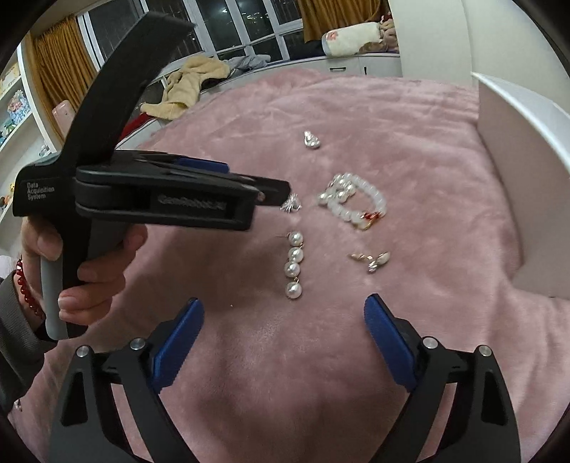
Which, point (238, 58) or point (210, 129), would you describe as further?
point (238, 58)

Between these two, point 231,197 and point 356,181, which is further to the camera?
point 356,181

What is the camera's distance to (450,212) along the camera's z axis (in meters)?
0.14

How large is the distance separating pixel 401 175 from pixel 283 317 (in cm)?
17.6

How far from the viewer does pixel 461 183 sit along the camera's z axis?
0.16 m

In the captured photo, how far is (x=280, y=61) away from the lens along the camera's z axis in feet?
5.28

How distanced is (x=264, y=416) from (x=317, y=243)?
132mm

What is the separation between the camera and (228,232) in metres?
0.20

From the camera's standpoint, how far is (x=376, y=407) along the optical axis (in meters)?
0.08

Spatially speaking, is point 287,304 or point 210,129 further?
point 210,129

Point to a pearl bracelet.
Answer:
(352,203)

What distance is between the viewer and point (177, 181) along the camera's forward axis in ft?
0.25

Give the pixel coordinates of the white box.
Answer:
[524, 171]

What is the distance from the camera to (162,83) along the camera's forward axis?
5.139 ft

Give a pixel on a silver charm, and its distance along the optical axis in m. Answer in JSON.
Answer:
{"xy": [311, 140], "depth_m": 0.269}

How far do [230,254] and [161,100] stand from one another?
2178 mm

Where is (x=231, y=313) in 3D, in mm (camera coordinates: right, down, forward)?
(-39, 56, 148)

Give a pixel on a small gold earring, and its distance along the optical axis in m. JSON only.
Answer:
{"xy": [372, 259], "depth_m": 0.150}

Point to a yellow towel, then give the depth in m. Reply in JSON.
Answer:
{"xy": [188, 85], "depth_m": 1.394}

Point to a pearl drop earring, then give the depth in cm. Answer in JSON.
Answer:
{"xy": [294, 264], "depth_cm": 15.9}

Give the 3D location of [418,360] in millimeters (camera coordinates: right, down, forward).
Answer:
(50, 47, 61)

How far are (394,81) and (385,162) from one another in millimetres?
475

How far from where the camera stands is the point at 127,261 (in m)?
0.12
